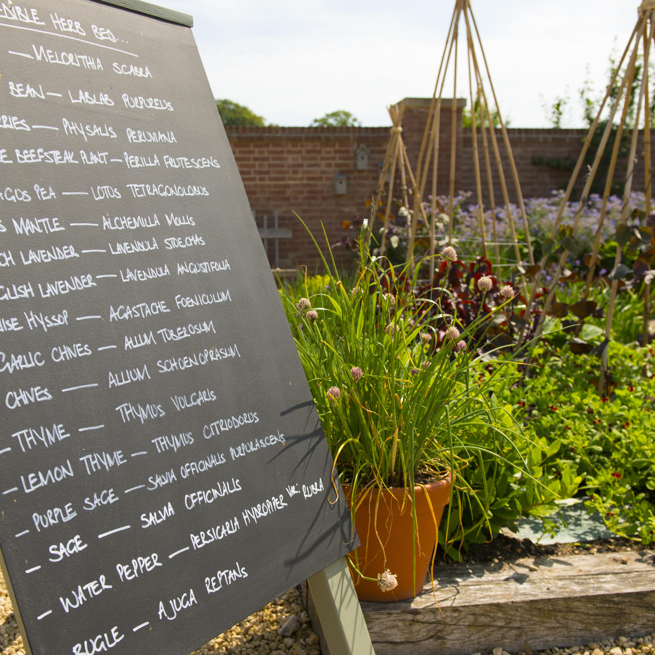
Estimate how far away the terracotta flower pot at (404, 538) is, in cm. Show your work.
Endpoints: (397, 488), (397, 601)
Physical span ≈ 29.7 cm
Span in pixels = 601 - 488 = 113 px
Focal length ≈ 610 px
Distance from the camera = focal length · physical span / span in pixels = 610 · 29.7 / 113 = 160.3 cm
